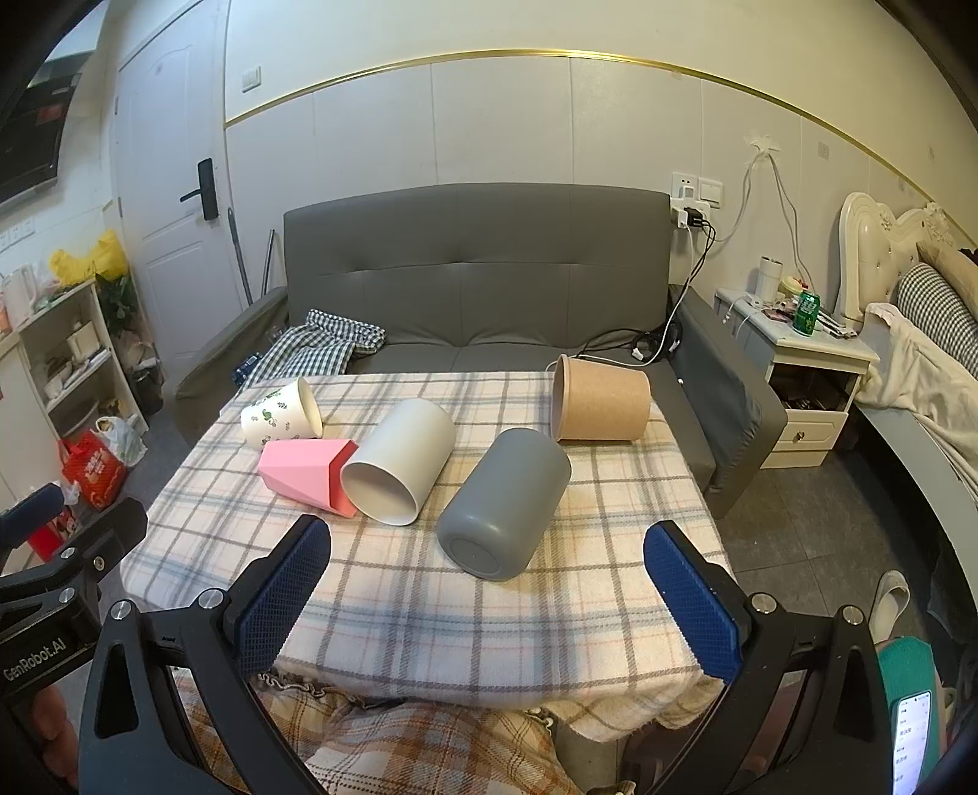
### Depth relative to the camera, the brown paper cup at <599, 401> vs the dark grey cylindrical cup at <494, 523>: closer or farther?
farther

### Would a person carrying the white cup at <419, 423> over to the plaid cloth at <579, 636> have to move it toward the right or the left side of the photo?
right

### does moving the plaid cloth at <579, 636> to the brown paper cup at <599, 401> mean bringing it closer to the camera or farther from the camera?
farther

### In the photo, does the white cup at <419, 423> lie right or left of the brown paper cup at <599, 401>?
left

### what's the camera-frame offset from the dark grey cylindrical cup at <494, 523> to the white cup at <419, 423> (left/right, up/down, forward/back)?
left: 6.3 centimeters; up: 6.0 centimeters; forward: 8.9 centimeters

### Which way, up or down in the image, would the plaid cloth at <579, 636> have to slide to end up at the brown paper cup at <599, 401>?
up

